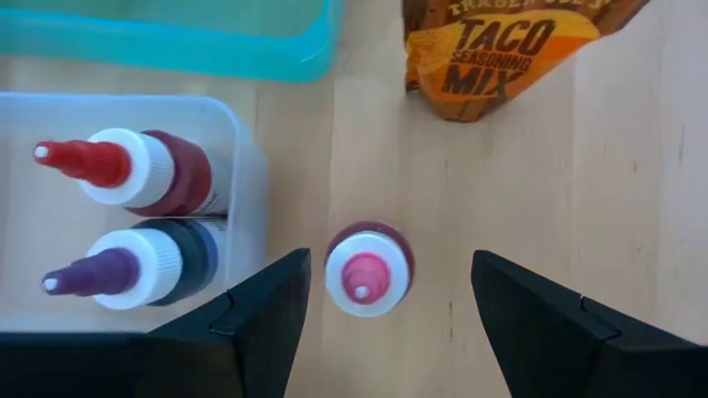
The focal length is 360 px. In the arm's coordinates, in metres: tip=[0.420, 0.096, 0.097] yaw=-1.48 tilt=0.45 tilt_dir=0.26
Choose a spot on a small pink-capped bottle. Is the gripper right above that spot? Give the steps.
Small pink-capped bottle: pixel (368, 269)
Going straight down, the gripper lands at: (390, 264)
Error right in the picture ~ -0.006 m
Error up in the picture ~ -0.001 m
Picture right, in the arm's axes = (cos(yaw), sin(yaw)) = (cos(-1.48), sin(-1.48)) = (0.091, -0.996)
Picture up, in the arm's axes = (-sin(yaw), cos(yaw)) = (0.996, 0.091)
Move = error right * picture right + error up * picture up = -0.006 * (0.091, -0.996) + (-0.001) * (0.996, 0.091) = (-0.002, 0.006) m
Goal = tip + move = (0.420, 0.096) + (-0.002, 0.006) = (0.418, 0.102) m
Length of the move = sqrt((-0.002)**2 + 0.006**2) = 0.006 m
Lined up (within 0.02 m)? 0.006 < 0.02, so yes
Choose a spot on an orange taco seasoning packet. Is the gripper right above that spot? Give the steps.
Orange taco seasoning packet: pixel (499, 50)
Going straight down, the gripper lands at: (390, 264)
Error right in the picture ~ 0.043 m
Error up in the picture ~ 0.080 m
Picture right, in the arm's axes = (cos(yaw), sin(yaw)) = (cos(-1.48), sin(-1.48)) = (0.091, -0.996)
Picture up, in the arm's axes = (-sin(yaw), cos(yaw)) = (0.996, 0.091)
Move = error right * picture right + error up * picture up = 0.043 * (0.091, -0.996) + 0.080 * (0.996, 0.091) = (0.084, -0.036) m
Goal = tip + move = (0.420, 0.096) + (0.084, -0.036) = (0.504, 0.060) m
Length of the move = sqrt(0.084**2 + (-0.036)**2) = 0.091 m
Lined up (within 0.02 m)? 0.091 >= 0.02, so no
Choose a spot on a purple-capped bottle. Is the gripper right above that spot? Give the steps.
Purple-capped bottle: pixel (126, 266)
Going straight down, the gripper lands at: (390, 264)
Error right in the picture ~ -0.085 m
Error up in the picture ~ -0.001 m
Picture right, in the arm's axes = (cos(yaw), sin(yaw)) = (cos(-1.48), sin(-1.48)) = (0.091, -0.996)
Picture up, in the arm's axes = (-sin(yaw), cos(yaw)) = (0.996, 0.091)
Move = error right * picture right + error up * picture up = -0.085 * (0.091, -0.996) + (-0.001) * (0.996, 0.091) = (-0.009, 0.085) m
Goal = tip + move = (0.420, 0.096) + (-0.009, 0.085) = (0.411, 0.181) m
Length of the move = sqrt((-0.009)**2 + 0.085**2) = 0.085 m
Lined up (within 0.02 m)? 0.085 >= 0.02, so no
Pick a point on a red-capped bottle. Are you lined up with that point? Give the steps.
Red-capped bottle: pixel (122, 166)
Going straight down, the gripper lands at: (390, 264)
Error right in the picture ~ -0.088 m
Error up in the picture ~ 0.032 m
Picture right, in the arm's axes = (cos(yaw), sin(yaw)) = (cos(-1.48), sin(-1.48)) = (0.091, -0.996)
Picture up, in the arm's axes = (-sin(yaw), cos(yaw)) = (0.996, 0.091)
Move = error right * picture right + error up * picture up = -0.088 * (0.091, -0.996) + 0.032 * (0.996, 0.091) = (0.024, 0.091) m
Goal = tip + move = (0.420, 0.096) + (0.024, 0.091) = (0.444, 0.187) m
Length of the move = sqrt(0.024**2 + 0.091**2) = 0.094 m
Lined up (within 0.02 m)? 0.094 >= 0.02, so no
